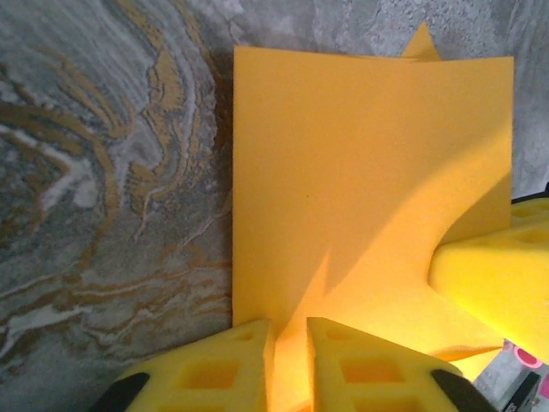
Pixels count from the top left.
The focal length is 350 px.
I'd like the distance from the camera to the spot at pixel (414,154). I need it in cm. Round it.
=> 10 cm
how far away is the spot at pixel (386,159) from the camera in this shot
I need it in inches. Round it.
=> 4 in
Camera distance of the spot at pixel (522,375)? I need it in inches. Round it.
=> 15 in
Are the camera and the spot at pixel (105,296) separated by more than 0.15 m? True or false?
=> false
